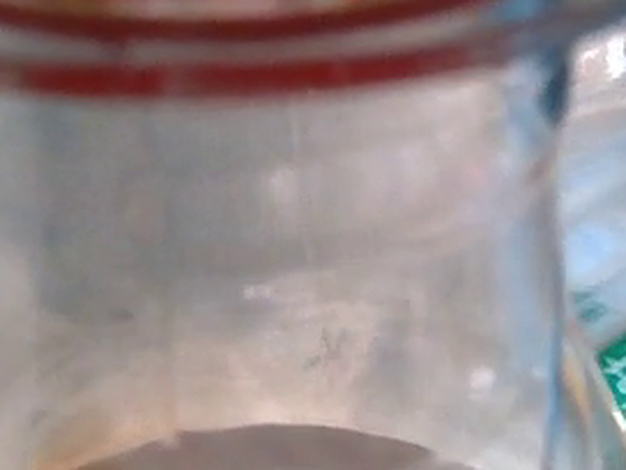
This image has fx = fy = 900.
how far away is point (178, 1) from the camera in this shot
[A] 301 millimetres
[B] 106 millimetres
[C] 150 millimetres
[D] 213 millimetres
C
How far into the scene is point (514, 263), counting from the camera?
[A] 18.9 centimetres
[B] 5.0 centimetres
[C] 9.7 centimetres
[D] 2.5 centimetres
A
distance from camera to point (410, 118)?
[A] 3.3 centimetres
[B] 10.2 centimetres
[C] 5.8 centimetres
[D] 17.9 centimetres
D
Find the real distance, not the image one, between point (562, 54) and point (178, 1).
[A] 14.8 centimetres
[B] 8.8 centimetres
B
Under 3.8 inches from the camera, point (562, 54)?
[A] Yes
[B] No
B
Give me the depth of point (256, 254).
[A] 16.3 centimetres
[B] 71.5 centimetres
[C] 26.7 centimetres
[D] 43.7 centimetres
A
